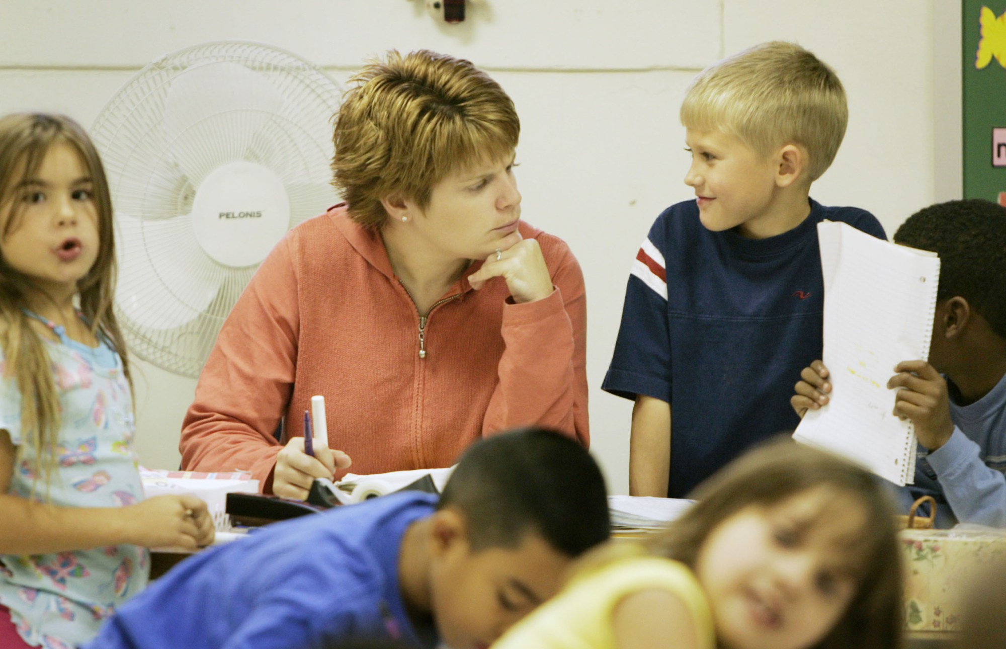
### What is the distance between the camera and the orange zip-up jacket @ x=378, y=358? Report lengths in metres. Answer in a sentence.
Judging by eye, the orange zip-up jacket @ x=378, y=358 is 1.72 metres from the camera.

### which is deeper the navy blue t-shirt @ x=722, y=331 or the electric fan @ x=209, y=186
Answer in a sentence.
Of the pair the navy blue t-shirt @ x=722, y=331 and the electric fan @ x=209, y=186, the one farther out is the electric fan.

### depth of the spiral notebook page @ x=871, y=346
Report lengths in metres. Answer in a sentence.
From the viewpoint of this photo, the spiral notebook page @ x=871, y=346 is 1.58 metres away.

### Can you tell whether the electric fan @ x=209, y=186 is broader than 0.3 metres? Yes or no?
Yes

